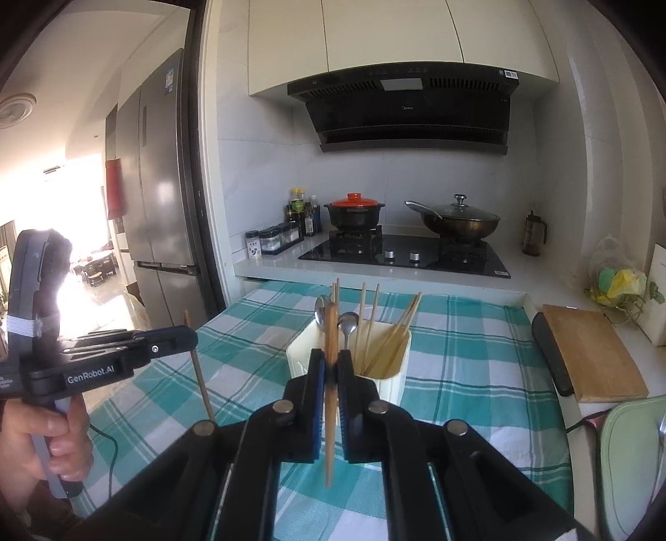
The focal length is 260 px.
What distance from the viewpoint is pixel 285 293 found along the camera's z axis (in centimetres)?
81.4

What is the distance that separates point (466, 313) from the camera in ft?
2.002

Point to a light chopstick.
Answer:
(330, 437)

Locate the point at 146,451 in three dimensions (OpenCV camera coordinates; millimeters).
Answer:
(-308, 274, 280)

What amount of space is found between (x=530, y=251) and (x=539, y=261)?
9.8 centimetres

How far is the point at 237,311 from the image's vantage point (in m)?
0.734

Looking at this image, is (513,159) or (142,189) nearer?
(513,159)

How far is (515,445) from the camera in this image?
0.254 metres

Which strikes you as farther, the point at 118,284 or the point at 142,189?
the point at 118,284

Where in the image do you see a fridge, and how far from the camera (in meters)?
(162, 175), 0.887 meters

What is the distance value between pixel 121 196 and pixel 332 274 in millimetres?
1469

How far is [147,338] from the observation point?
0.150 m

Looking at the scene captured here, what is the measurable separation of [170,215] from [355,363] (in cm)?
103.4

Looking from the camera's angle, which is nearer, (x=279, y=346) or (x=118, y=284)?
(x=279, y=346)

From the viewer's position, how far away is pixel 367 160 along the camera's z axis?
1.151 metres

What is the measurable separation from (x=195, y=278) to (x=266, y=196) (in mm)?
492

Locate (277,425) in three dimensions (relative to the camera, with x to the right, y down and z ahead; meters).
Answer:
(-0.016, 0.041, 0.068)

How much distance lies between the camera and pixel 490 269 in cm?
72.3

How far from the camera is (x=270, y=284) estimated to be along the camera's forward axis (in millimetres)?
884
